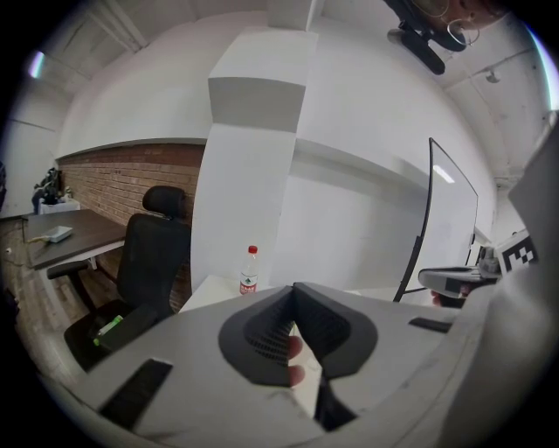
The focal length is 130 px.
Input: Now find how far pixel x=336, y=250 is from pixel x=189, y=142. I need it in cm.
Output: approx. 106.2 cm
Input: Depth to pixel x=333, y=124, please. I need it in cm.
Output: approx. 52.5 cm
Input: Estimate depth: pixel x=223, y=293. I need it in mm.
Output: approx. 456 mm
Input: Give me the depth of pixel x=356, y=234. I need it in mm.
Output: approx. 766 mm
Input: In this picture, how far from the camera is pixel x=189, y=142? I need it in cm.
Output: approx. 56.7 cm
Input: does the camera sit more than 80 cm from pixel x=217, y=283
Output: no
